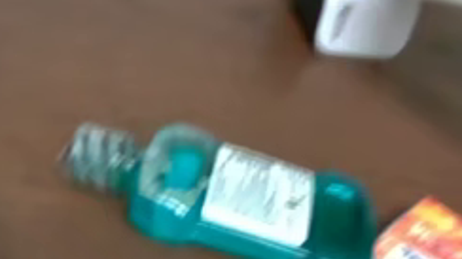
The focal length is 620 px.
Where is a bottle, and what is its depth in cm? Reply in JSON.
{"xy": [218, 197], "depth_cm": 33.0}
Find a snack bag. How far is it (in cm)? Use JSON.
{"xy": [432, 254], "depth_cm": 34.8}
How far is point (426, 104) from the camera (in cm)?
51.1
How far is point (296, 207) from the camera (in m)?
0.337
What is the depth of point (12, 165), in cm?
35.8
